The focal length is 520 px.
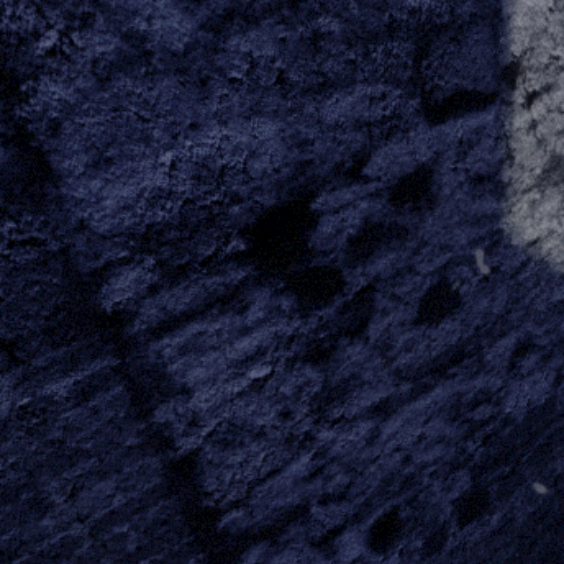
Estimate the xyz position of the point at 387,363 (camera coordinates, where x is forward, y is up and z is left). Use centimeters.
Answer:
(176, -28, -36)

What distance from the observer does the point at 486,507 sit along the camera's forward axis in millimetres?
2221

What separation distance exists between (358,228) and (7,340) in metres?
0.97

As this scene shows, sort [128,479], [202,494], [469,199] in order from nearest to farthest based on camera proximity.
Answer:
[128,479], [202,494], [469,199]

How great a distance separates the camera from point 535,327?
2.10m

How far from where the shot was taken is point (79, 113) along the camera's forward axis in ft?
3.88

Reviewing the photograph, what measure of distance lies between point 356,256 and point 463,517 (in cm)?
133

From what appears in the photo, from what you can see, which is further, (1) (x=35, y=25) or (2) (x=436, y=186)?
(2) (x=436, y=186)

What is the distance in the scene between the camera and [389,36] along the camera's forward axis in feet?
4.91

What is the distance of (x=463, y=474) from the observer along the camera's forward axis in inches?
82.4

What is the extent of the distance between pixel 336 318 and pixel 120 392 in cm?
66

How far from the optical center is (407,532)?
6.58ft

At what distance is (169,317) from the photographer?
1.37 metres

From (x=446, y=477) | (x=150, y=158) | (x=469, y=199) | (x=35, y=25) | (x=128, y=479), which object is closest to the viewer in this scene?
(x=35, y=25)

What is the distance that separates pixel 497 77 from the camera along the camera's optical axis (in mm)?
1715

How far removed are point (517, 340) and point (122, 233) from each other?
1589mm

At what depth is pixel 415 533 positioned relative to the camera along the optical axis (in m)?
2.03

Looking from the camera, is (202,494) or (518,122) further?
(518,122)

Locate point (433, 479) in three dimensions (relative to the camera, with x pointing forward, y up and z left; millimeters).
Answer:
(2012, -783, -602)

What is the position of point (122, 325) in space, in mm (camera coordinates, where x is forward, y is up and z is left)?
(1322, -111, 392)

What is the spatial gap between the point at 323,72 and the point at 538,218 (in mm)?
1072

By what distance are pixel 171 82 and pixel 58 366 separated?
72cm

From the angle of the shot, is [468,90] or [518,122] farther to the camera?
[518,122]
